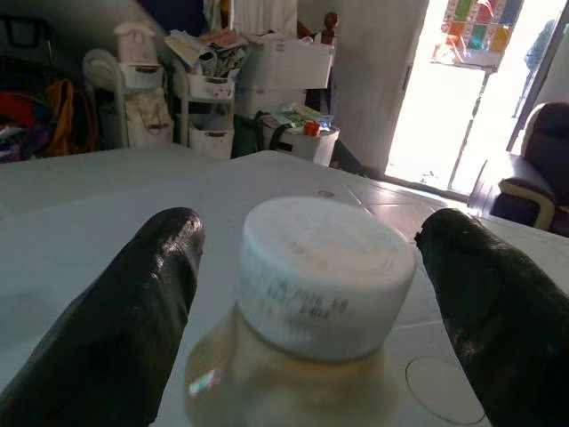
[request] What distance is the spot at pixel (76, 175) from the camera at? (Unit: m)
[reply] 0.919
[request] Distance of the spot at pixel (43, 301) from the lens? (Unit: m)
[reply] 0.247
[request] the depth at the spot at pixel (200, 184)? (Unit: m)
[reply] 0.485
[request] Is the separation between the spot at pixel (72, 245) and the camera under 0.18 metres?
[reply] No.
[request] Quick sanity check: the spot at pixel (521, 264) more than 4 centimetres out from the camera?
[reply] Yes.
